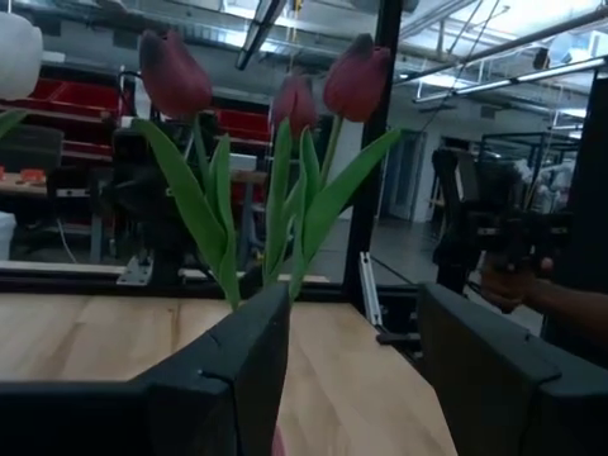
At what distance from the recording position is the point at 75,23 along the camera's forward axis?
14.341ft

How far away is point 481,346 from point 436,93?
221.11 inches

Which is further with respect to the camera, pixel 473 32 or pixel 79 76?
pixel 473 32

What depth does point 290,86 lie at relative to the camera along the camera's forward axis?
285mm

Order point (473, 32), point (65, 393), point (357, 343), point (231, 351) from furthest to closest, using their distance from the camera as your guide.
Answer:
point (473, 32) > point (357, 343) > point (231, 351) > point (65, 393)

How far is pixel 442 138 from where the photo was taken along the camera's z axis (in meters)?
5.224

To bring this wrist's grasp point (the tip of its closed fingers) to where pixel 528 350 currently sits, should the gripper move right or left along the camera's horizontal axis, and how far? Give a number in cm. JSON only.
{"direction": "right", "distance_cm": 2.3}

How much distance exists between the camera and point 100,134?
349.0 cm

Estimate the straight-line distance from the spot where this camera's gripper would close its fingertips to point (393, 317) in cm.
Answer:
77.7

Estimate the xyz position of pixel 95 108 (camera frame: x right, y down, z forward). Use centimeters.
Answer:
(-173.3, -99.8, 348.6)

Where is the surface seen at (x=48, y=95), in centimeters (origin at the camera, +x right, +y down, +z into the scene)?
(-205.5, -106.8, 338.4)

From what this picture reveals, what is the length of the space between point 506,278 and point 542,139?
5421mm

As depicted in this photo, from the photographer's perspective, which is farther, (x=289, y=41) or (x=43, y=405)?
(x=289, y=41)

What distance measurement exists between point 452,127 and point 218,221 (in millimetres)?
5482

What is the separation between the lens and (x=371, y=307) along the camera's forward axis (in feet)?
2.498

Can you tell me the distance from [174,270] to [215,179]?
56.6 centimetres

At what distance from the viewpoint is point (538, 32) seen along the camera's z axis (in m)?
4.044

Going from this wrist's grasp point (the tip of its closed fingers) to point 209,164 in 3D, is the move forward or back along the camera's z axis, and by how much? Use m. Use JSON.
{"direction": "forward", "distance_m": 0.150}

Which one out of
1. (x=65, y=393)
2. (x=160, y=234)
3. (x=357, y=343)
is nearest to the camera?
(x=65, y=393)

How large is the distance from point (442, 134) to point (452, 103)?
41.6 cm

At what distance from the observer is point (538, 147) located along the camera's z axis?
5.186m

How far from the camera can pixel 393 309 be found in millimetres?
850

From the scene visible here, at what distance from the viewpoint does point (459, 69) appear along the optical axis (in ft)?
16.296

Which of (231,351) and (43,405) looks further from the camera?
(231,351)

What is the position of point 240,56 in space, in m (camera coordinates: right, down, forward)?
(-0.707, -1.913, 4.612)

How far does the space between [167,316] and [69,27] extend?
485.4 centimetres

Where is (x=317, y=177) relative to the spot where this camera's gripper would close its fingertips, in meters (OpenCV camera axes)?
(-0.006, -0.052, 0.153)
